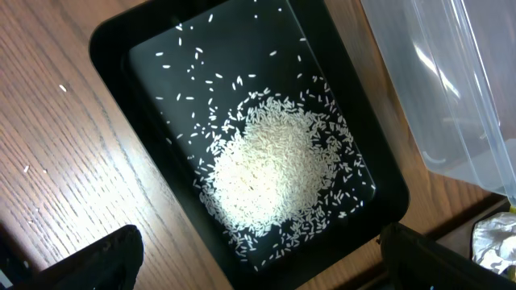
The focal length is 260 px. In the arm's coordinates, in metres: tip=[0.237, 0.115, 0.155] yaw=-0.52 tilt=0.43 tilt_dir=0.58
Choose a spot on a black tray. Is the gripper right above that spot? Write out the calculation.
Black tray: pixel (122, 43)
Spot straight below the gripper: (224, 167)
Offset right in the picture: about -0.085 m
Offset up in the picture: about 0.107 m
Picture right, in the arm's axes = (cos(yaw), sin(yaw)) = (cos(-0.52), sin(-0.52)) = (0.868, -0.497)
Picture up, in the arm's axes = (-sin(yaw), cos(yaw)) = (0.497, 0.868)
Move = offset right * picture right + offset up * picture up = -0.085 * (0.868, -0.497) + 0.107 * (0.497, 0.868) = (-0.021, 0.135) m
New position = tip + move = (0.237, 0.115) + (-0.021, 0.135) = (0.216, 0.250) m
Length of the move = sqrt((-0.021)^2 + 0.135^2) = 0.137 m
Lined up (within 0.02 m)? 0.137 >= 0.02, so no
